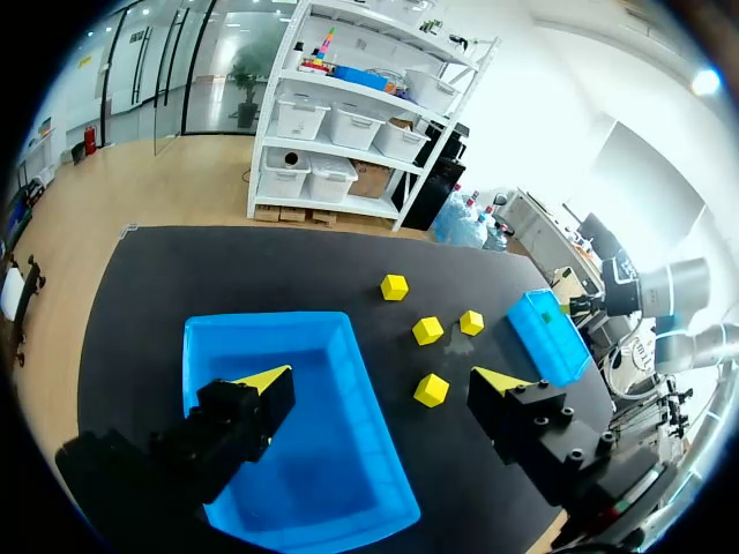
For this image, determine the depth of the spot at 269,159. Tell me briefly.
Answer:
From where the picture was taken, the spot at 269,159 is about 1.189 m away.
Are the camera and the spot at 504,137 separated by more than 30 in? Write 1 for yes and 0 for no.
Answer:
1
